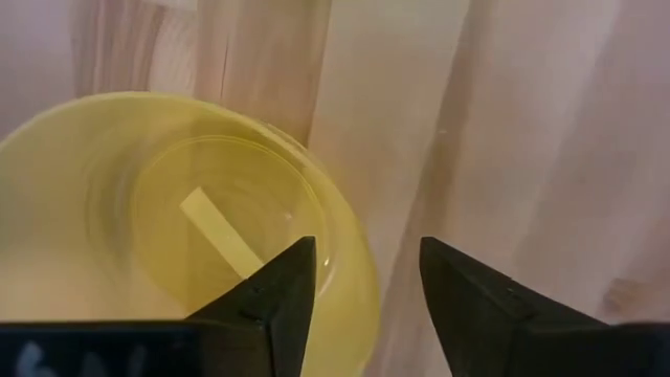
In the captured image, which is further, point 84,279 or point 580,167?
point 84,279

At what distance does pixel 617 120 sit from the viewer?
0.390 feet

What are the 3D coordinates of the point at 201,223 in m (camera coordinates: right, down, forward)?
(-0.057, 0.013, 0.140)

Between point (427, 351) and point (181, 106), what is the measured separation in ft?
0.495

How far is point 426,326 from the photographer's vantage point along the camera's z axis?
15.6 cm

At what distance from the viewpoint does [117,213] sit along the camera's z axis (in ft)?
0.465

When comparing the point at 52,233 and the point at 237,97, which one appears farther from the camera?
the point at 52,233

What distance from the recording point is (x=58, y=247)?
145 millimetres

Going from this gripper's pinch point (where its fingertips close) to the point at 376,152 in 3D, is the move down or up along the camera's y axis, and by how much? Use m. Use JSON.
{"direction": "up", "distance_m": 0.034}

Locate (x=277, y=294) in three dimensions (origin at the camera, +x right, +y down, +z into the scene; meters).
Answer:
(-0.012, 0.021, 0.068)

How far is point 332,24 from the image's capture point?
112 millimetres

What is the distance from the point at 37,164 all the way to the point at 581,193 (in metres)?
0.209

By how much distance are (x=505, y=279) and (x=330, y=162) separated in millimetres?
74

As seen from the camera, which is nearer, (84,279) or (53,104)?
(53,104)

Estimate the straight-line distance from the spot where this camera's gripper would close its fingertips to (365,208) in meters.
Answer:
0.029

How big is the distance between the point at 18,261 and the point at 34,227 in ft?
0.064

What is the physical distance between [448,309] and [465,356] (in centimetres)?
1.1

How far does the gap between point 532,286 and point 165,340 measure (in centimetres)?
15.2

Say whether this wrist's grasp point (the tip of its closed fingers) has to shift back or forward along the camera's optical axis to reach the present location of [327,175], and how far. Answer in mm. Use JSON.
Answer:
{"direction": "forward", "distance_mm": 20}

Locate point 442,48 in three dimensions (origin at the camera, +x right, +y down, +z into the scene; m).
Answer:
(0.035, -0.048, 0.113)

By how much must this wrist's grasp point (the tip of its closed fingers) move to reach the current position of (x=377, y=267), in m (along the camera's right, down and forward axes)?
(0.007, 0.013, 0.036)

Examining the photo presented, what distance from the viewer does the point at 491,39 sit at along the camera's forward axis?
111 millimetres

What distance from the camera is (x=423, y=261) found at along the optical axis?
102mm

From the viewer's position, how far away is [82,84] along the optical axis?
0.401 feet

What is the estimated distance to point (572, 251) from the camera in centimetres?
13.8
